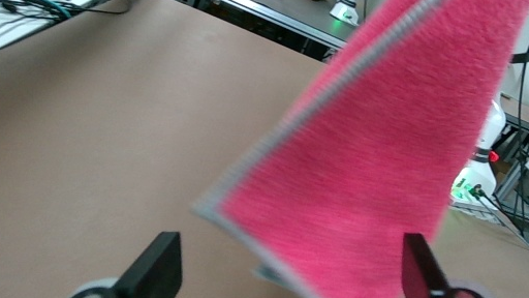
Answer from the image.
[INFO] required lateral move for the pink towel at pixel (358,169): right
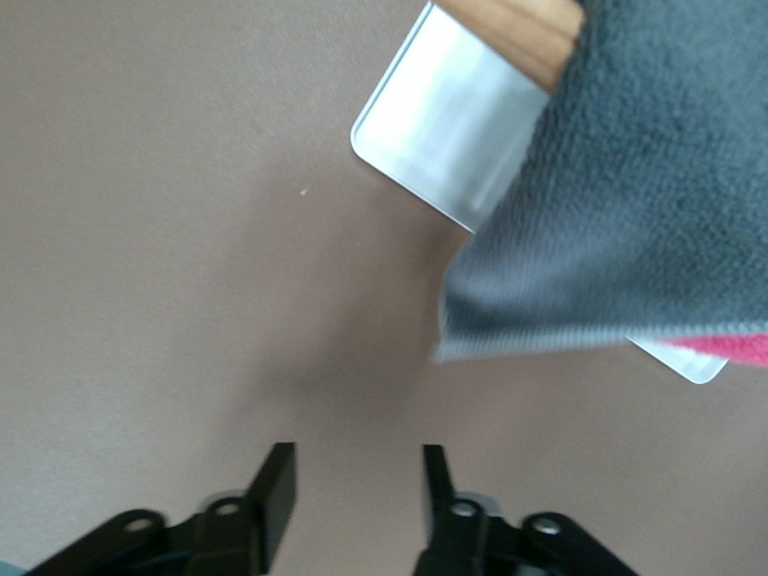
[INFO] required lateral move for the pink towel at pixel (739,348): right
